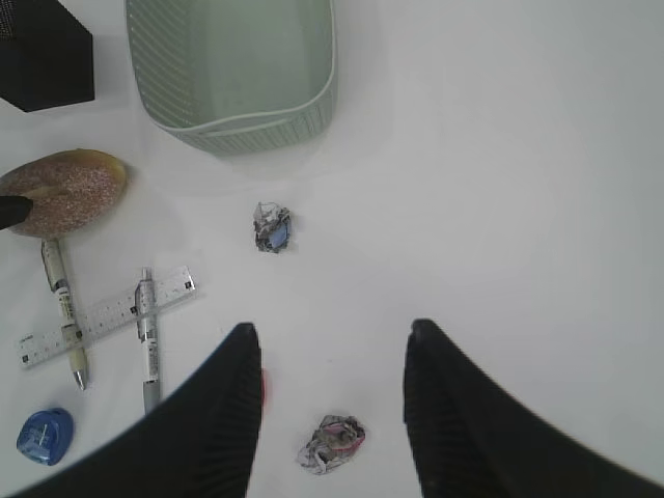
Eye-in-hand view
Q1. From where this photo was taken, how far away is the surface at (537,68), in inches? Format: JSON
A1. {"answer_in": 17.4}

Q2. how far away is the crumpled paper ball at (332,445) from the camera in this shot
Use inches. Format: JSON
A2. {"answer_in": 14.8}

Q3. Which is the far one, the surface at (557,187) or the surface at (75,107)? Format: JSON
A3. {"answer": "surface at (75,107)"}

